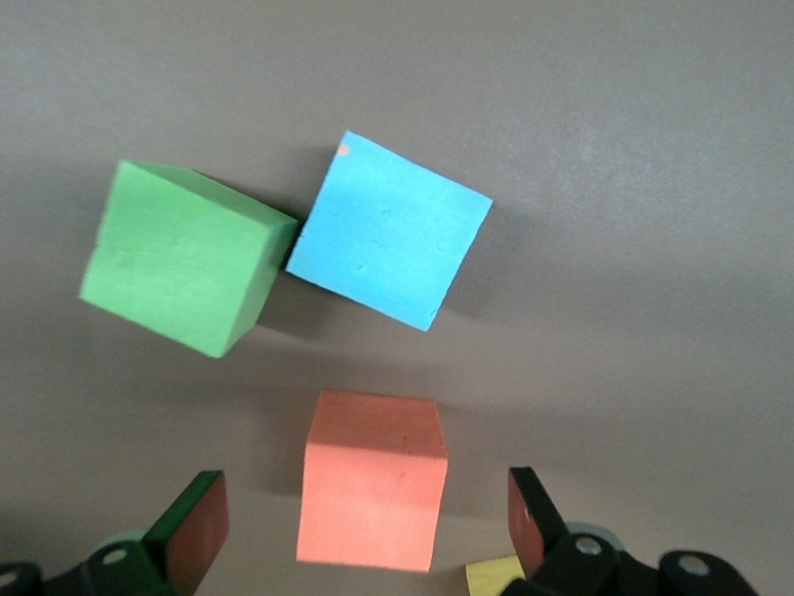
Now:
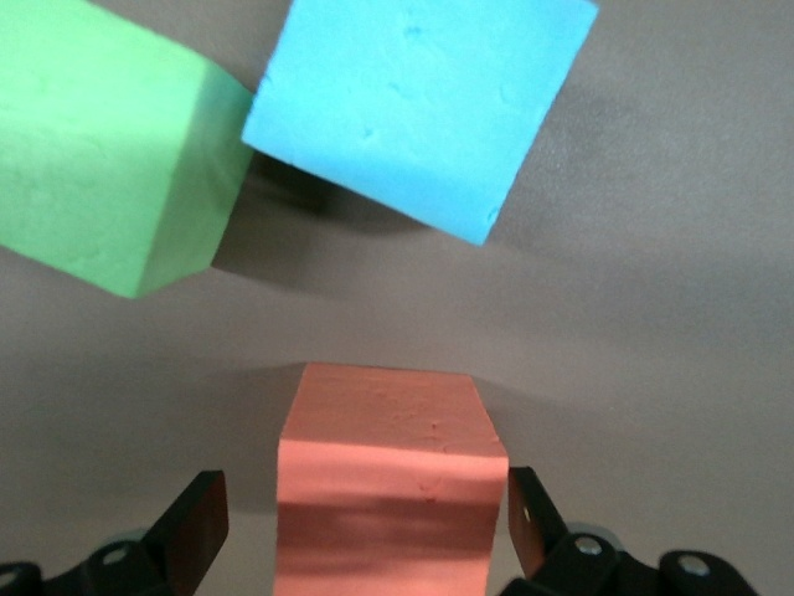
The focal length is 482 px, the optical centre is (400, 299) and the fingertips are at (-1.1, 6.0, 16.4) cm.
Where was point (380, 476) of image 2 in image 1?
[369, 469]
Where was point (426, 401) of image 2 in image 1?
[401, 420]
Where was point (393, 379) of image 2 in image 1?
[380, 403]
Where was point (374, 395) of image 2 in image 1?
[366, 415]
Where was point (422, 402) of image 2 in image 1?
[398, 421]
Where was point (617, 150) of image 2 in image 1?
[534, 249]
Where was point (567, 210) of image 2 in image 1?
[501, 289]
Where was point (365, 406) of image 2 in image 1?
[360, 422]
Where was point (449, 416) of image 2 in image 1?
[415, 430]
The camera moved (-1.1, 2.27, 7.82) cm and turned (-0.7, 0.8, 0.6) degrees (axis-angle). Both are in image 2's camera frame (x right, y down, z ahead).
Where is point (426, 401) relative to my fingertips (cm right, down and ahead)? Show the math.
Match in image 1: (401, 420)
Lens distortion: small
Without the rotation = (401, 420) rotated by (0.7, -0.8, -0.6) degrees = (396, 414)
Shift in x = 396 - 426 = -30 px
Pixels from centre = 396 - 400 = -4 px
Depth = (focal length * move right - pixels from centre * move ahead) / shift = (482 * (-1.1) - (-4) * 7.82) / (-30) = (-530.2 - (-31.28)) / (-30) = -498.92 / (-30) = 16.6 cm
Right of the camera = (x - centre x) * depth / focal length = (426 - 400) * 16.6 / 482 = 0.9 cm
Down from the camera = (y - centre y) * depth / focal length = (401 - 299) * 16.6 / 482 = 3.5 cm
Offset = (right, down, depth) - fingertips = (0.9, 3.5, 16.6) - (-1.1, 6.0, 16.4) = (2.0, -2.5, 0.2) cm
Would the fingertips close on that exact spot? no
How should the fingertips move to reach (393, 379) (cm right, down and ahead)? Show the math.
Match in image 1: (380, 403)
Lens distortion: small
Without the rotation = (380, 403) rotated by (0.7, -0.8, -0.6) degrees = (374, 397)
Shift in x = 374 - 393 = -19 px
Pixels from centre = 374 - 400 = -26 px
Depth = (focal length * move right - pixels from centre * move ahead) / shift = (482 * (-1.1) - (-26) * 7.82) / (-19) = (-530.2 - (-203.32)) / (-19) = -326.88 / (-19) = 17.2 cm
Right of the camera = (x - centre x) * depth / focal length = (393 - 400) * 17.2 / 482 = -0.2 cm
Down from the camera = (y - centre y) * depth / focal length = (379 - 299) * 17.2 / 482 = 2.9 cm
Offset = (right, down, depth) - fingertips = (-0.2, 2.9, 17.2) - (-1.1, 6.0, 16.4) = (0.9, -3.1, 0.8) cm
Would the fingertips close on that exact spot? no
